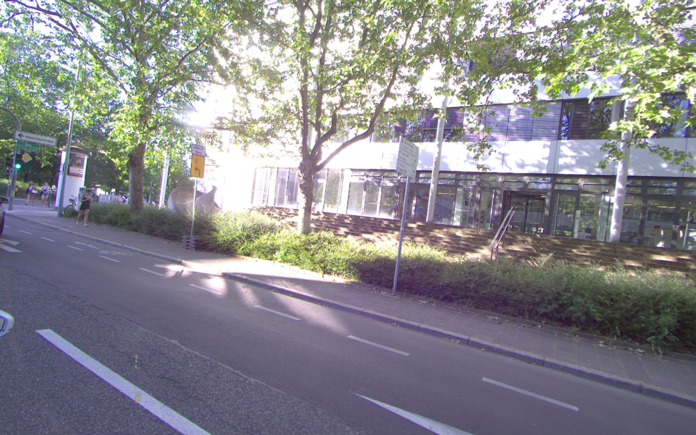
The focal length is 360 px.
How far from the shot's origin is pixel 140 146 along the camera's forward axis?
16.3 m

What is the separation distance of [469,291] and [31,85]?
71.4ft

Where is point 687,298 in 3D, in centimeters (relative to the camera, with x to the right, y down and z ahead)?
(576, 116, 609)

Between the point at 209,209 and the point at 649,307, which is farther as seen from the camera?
the point at 209,209

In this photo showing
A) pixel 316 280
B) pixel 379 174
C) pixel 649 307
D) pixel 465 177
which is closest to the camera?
pixel 649 307

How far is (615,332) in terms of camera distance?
6507 mm

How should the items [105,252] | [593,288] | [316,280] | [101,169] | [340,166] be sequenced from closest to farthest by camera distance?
[593,288], [316,280], [105,252], [340,166], [101,169]

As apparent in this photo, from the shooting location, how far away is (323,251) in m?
10.6

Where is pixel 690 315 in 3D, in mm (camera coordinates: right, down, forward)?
(5755, 1433, 6039)

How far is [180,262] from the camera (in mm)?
10016

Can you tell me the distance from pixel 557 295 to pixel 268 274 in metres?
6.68

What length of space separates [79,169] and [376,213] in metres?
19.9

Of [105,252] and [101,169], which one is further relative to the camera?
[101,169]

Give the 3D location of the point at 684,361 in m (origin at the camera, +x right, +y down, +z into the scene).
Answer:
(5.52, 2.13, 5.89)

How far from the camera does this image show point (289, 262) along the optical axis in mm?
10666

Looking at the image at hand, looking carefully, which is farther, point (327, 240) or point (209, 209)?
point (209, 209)

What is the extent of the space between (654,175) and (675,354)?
45.9ft

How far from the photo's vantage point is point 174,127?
17.9m

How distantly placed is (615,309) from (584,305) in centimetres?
58

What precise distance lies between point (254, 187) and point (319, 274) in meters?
22.2

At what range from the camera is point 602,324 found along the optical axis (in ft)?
22.0

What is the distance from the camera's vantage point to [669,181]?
762 inches

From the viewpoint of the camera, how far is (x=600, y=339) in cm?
654
